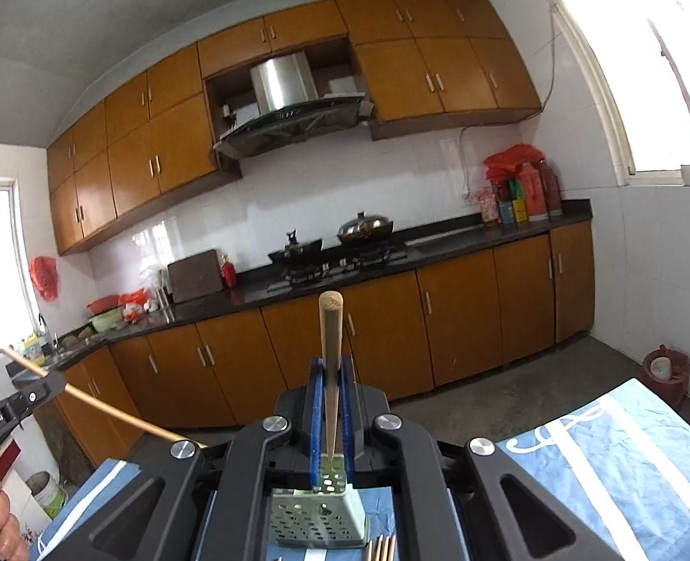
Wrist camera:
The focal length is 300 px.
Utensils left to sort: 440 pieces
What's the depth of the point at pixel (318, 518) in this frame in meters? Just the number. 0.26
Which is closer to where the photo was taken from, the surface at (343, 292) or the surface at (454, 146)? surface at (343, 292)
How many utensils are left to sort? There are 440 utensils left to sort.
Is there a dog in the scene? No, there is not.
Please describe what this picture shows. The picture shows a kitchen with brown cabinets and a dark countertop, viewed from behind a black gripper that is holding a wooden stick above a perforated container on a table with a blue covering.
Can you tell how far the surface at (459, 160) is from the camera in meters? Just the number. 1.81
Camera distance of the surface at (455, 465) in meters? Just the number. 0.07
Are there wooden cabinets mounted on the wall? Yes, there are.
